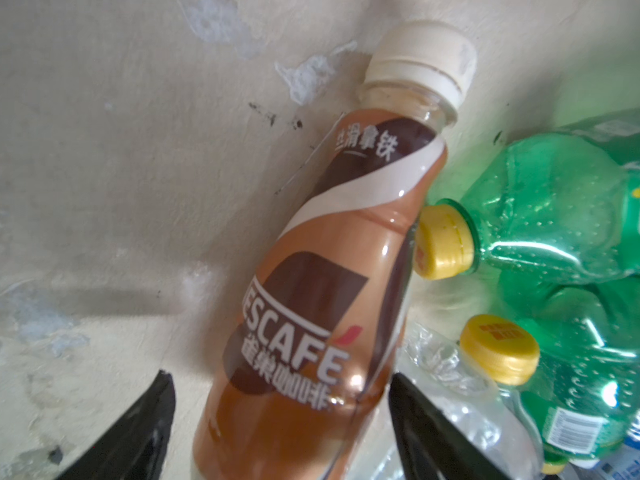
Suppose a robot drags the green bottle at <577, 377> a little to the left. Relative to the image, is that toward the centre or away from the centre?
toward the centre

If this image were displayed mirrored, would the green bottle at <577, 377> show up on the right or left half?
left

